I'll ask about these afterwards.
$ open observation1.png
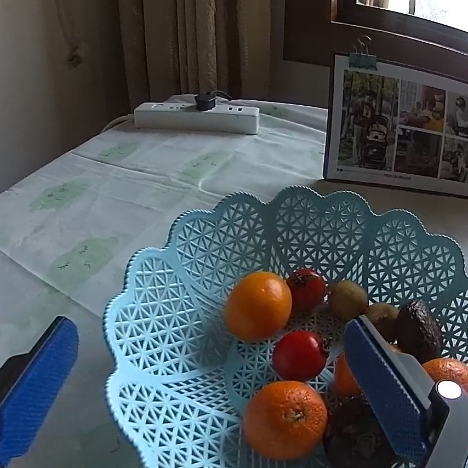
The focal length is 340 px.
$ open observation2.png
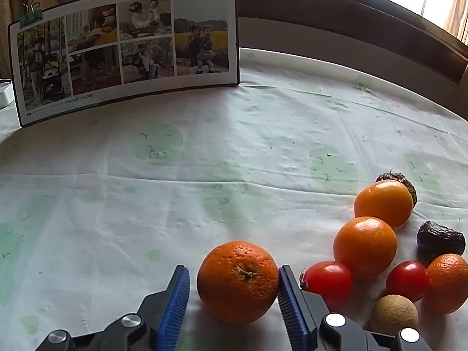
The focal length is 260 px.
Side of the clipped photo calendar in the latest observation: left.
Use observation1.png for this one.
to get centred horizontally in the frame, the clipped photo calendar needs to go left.
